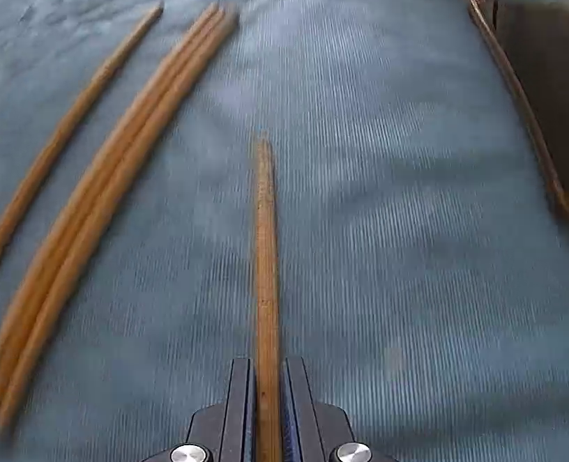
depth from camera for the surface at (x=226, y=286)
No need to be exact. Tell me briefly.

Maybe 15 centimetres.

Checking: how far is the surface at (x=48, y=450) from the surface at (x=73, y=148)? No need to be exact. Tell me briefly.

Estimated: 14 centimetres.

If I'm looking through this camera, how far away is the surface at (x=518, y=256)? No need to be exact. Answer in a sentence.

It's about 14 centimetres away.

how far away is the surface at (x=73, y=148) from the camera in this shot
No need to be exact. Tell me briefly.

Close to 19 centimetres.

